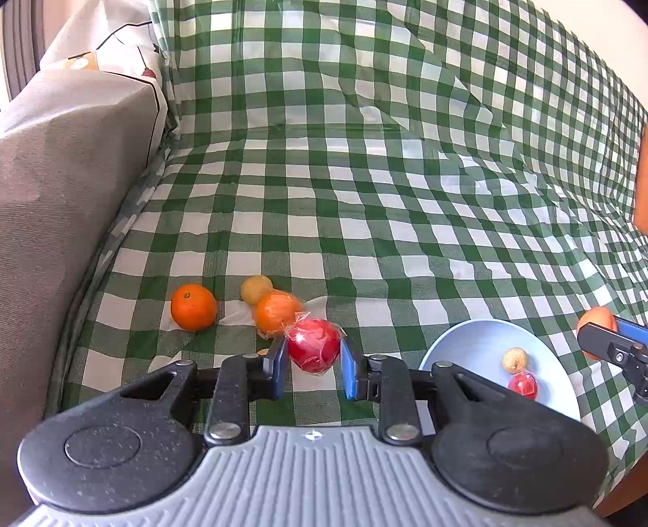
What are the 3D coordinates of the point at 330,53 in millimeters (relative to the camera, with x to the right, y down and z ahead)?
(23, -345, 390)

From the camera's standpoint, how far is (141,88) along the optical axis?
25.4cm

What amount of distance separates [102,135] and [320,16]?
0.373m

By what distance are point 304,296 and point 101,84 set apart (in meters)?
0.325

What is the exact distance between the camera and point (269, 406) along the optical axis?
0.200m

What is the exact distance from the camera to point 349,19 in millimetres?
363

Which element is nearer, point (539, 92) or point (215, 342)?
point (215, 342)

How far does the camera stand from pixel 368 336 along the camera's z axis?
257 mm

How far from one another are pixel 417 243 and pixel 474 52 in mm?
424

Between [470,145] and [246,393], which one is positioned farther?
[470,145]

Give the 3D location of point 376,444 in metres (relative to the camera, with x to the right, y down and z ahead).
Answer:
(0.014, 0.039, 0.058)

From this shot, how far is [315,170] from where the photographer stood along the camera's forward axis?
40.8 centimetres

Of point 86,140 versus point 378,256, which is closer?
point 86,140

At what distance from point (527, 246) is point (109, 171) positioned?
556 mm

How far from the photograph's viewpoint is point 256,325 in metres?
0.230

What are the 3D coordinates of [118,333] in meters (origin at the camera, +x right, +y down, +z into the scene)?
(-0.165, 0.053, 0.208)

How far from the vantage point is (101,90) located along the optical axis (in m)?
0.214

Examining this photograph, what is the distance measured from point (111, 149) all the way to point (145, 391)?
0.885 feet

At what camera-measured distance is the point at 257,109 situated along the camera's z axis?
42.0 cm

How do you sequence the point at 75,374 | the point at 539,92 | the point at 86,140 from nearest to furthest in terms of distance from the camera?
the point at 75,374
the point at 86,140
the point at 539,92

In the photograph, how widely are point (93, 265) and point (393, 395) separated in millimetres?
278

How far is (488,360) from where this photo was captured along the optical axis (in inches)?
9.54

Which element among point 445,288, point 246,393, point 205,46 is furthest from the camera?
point 205,46
